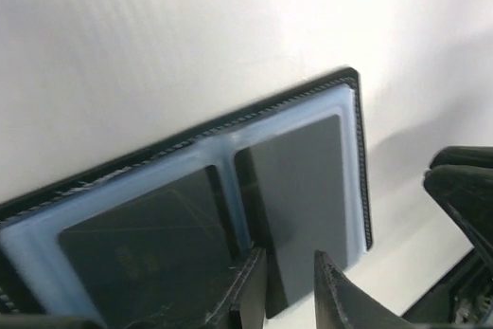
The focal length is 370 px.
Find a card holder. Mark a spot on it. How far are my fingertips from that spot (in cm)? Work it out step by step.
Where the fingertips would meet: at (288, 254), depth: about 15.0 cm
Card holder: at (270, 176), depth: about 14.7 cm
Ahead = object depth - fingertip depth = 14.7 - 15.0 = -0.3 cm
Right of the fingertips: about -0.7 cm
Down from the fingertips: about -3.1 cm
Straight-line distance = sqrt(ahead^2 + right^2 + down^2) = sqrt((-0.3)^2 + (-0.7)^2 + (-3.1)^2) = 3.2 cm
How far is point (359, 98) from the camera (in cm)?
17.5
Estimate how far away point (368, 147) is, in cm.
19.7
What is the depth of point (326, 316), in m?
0.081
